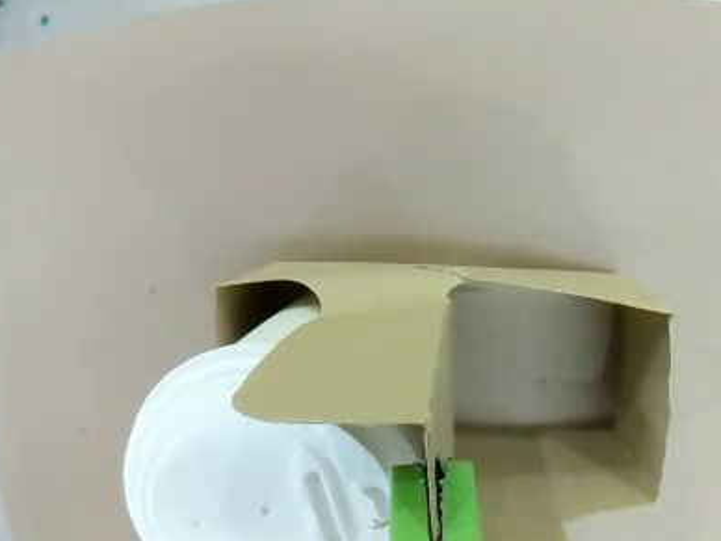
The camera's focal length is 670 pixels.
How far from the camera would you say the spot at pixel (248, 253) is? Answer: 13.7 inches.
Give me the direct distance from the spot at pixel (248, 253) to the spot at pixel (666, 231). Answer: 8.6 inches.
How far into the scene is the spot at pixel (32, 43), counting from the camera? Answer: 13.6 inches.
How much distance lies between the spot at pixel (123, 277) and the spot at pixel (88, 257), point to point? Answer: 1.0 inches.
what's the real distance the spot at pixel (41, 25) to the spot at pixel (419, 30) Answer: 46.2 inches.
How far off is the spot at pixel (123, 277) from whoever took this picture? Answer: 14.0 inches.
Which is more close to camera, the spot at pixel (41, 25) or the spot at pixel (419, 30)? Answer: The spot at pixel (419, 30).
